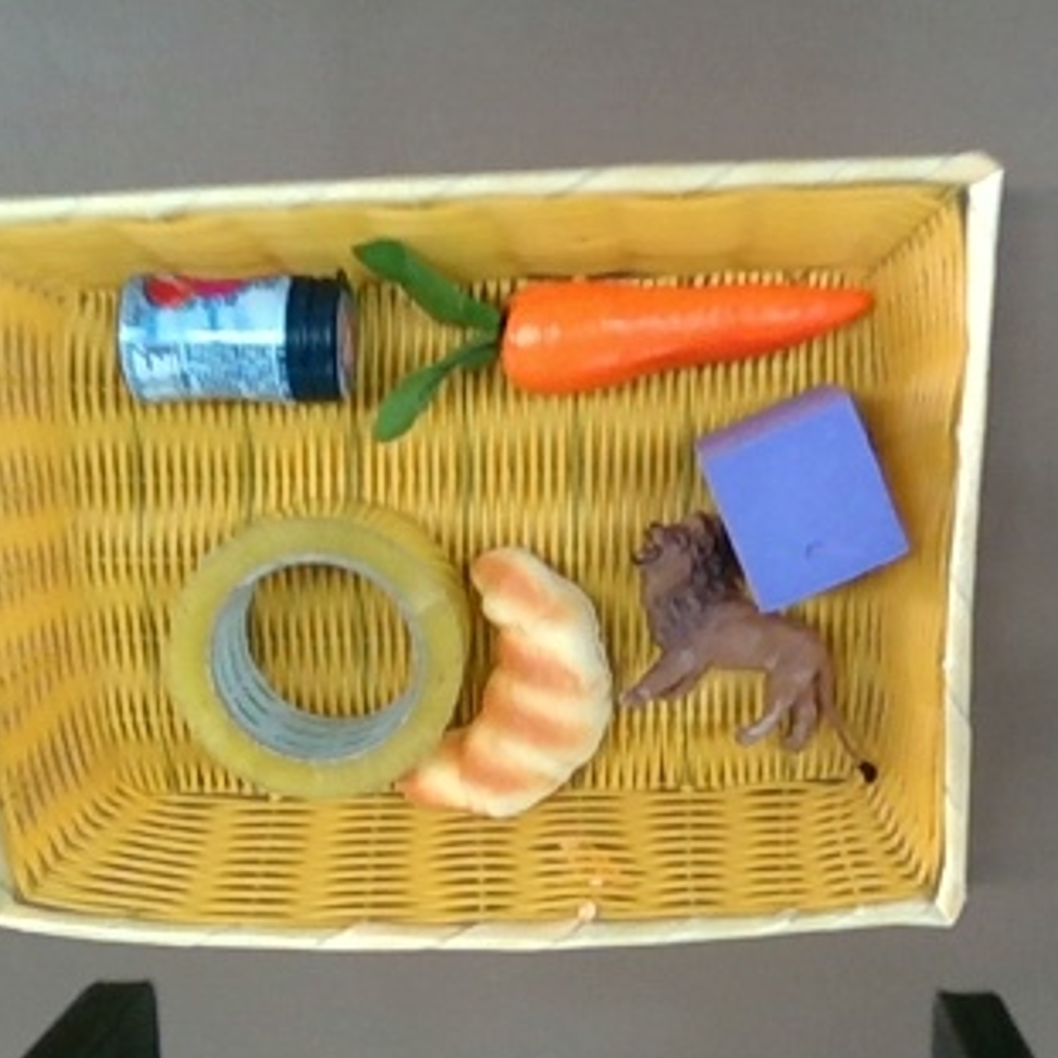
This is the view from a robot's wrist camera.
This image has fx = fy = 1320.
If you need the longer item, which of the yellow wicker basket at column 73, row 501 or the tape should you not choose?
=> the tape
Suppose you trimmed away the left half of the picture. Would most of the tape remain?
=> no
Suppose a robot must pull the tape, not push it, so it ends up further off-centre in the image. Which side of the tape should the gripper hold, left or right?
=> left
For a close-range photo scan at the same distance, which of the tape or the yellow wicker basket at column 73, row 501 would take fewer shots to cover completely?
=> the tape
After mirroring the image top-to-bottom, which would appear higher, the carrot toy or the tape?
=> the tape
